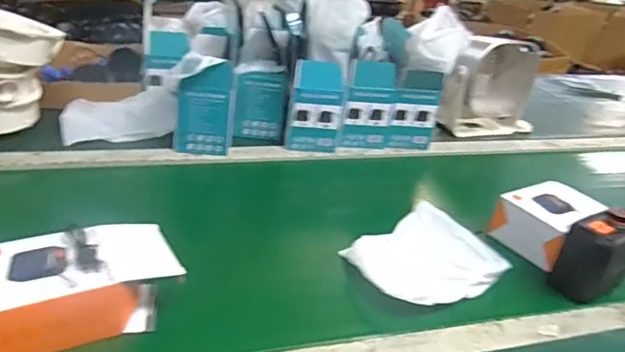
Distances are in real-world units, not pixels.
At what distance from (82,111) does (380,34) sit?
523mm

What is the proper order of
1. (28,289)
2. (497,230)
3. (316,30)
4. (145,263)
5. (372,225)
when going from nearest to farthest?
(28,289) < (145,263) < (497,230) < (316,30) < (372,225)

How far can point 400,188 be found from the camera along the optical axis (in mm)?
943

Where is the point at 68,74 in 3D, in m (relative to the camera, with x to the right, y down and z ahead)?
(-0.458, -0.190, 0.979)

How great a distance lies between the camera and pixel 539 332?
57.8 centimetres

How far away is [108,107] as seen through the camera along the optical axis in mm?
867

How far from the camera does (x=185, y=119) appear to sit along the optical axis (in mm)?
811

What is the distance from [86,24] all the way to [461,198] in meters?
1.751

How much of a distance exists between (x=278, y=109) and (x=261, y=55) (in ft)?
0.336

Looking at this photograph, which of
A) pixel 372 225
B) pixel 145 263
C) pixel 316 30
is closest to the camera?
pixel 145 263

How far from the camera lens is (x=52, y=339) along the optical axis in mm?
465

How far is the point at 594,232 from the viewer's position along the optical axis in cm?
62.5

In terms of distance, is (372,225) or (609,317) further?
(372,225)

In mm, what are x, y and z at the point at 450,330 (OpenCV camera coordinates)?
(143, 160, 563)

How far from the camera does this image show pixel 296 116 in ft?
2.896

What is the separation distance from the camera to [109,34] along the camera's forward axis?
6.733 feet

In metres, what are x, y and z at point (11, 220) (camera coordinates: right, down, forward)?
(-0.479, 0.071, 0.828)

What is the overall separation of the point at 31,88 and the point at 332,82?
18.75 inches

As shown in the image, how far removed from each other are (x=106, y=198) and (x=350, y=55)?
0.469 m

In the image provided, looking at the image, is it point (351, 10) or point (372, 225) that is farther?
point (372, 225)

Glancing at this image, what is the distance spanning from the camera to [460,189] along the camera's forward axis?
0.998 metres

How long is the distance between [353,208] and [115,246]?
504 mm
